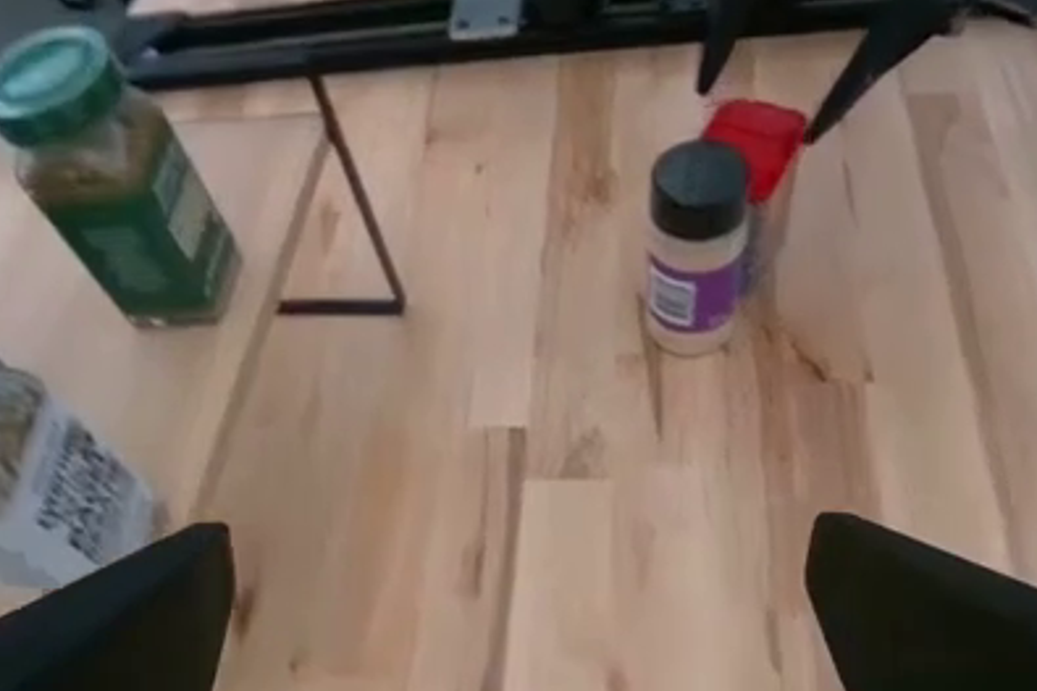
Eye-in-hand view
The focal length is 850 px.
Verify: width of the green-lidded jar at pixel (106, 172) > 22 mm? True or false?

True.

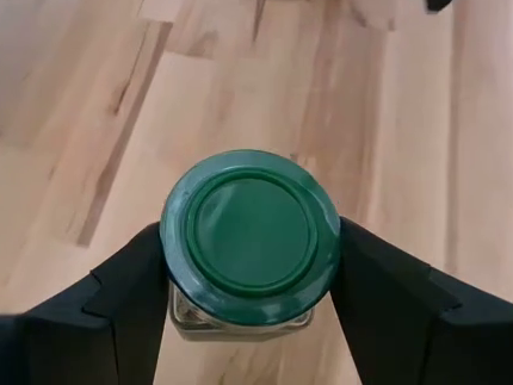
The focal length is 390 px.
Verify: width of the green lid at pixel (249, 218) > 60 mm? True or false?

False.

